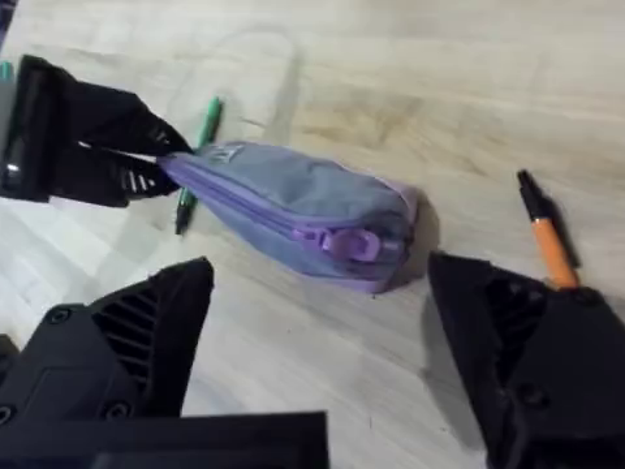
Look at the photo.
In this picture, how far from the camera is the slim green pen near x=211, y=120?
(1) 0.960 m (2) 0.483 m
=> (2)
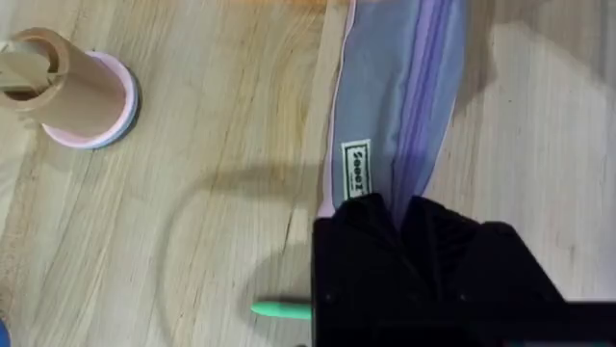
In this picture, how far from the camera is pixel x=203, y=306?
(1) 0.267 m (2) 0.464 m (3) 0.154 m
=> (1)
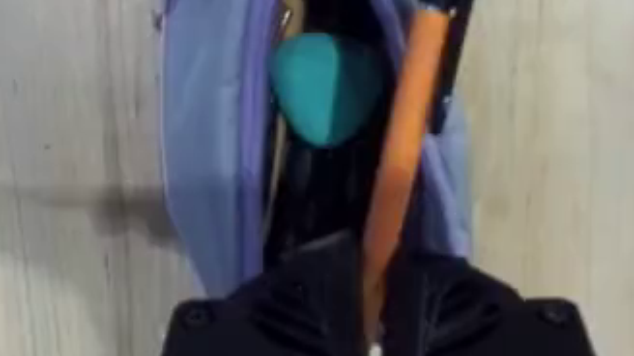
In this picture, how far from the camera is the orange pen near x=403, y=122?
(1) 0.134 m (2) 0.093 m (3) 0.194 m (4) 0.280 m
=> (3)
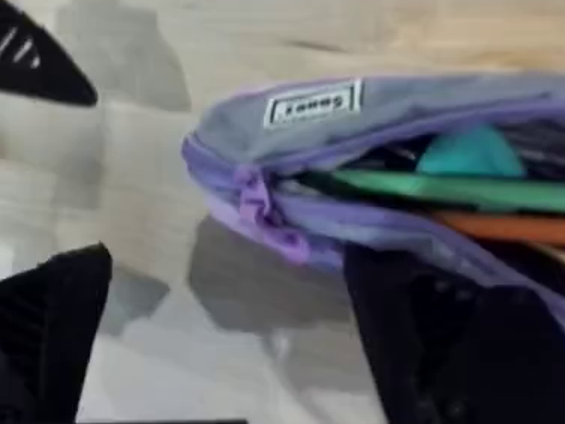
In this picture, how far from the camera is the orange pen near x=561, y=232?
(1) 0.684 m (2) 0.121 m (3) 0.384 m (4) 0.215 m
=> (4)
